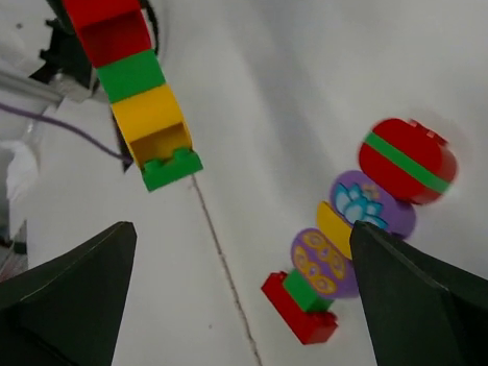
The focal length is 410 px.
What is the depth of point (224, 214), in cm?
45.7
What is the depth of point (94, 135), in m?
0.742
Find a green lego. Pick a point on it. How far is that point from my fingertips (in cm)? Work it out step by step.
Where the fingertips would meet: pixel (241, 234), depth ≈ 14.9 cm
Green lego: pixel (133, 75), depth ≈ 20.8 cm
Ahead = object depth − fingertip depth = 20.8 − 14.9 = 5.9 cm
Right of the fingertips ≈ -5.6 cm
Down from the fingertips ≈ -7.2 cm
Total distance = √(ahead² + right² + down²) = √(5.9² + (-5.6)² + (-7.2)²) = 10.9 cm
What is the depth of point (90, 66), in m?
0.541
